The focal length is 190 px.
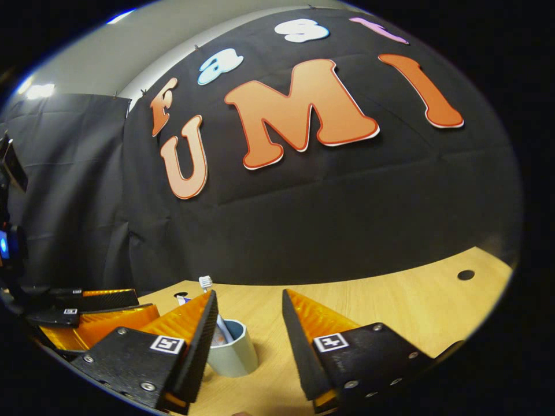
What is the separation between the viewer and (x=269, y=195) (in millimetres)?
529

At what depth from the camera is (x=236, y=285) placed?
662mm

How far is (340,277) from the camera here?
482 millimetres

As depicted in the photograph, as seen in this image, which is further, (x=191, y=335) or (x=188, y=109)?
(x=188, y=109)

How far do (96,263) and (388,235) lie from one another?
1.342m

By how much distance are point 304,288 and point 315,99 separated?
62.8cm

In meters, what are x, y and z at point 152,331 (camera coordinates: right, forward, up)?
(-0.068, 0.065, -0.083)

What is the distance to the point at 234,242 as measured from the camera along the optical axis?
0.604 meters

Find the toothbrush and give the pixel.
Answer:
(205, 282)

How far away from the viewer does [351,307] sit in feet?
1.211

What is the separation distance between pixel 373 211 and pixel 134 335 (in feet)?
1.597

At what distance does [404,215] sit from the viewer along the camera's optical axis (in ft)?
1.250

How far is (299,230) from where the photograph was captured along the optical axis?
51.0 cm

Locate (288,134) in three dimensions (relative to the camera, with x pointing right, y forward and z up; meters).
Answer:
(0.037, 0.466, 0.223)

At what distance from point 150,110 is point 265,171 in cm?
94.0

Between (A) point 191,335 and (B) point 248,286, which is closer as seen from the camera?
(A) point 191,335

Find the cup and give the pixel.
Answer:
[234,353]

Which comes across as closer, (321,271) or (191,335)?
(191,335)

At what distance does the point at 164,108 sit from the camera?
0.716 metres
